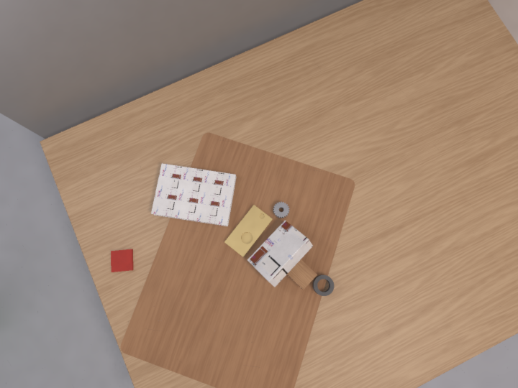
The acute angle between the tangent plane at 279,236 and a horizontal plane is 31°.
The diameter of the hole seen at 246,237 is 3 centimetres.
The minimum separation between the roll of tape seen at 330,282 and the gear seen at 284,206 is 17 centimetres.
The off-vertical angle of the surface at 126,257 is 90°.
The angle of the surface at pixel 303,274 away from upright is 90°.
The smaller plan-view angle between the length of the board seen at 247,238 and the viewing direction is 39°.
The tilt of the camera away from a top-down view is 11°.
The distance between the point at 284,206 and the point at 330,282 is 22 centimetres.
